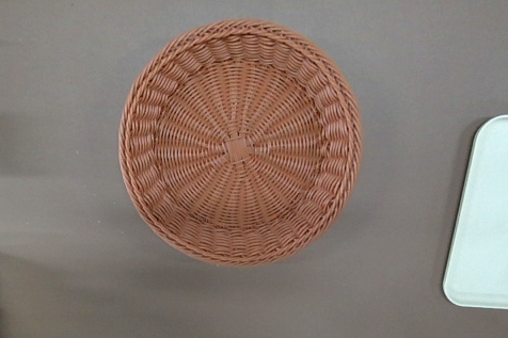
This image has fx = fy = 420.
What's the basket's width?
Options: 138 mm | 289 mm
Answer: 289 mm
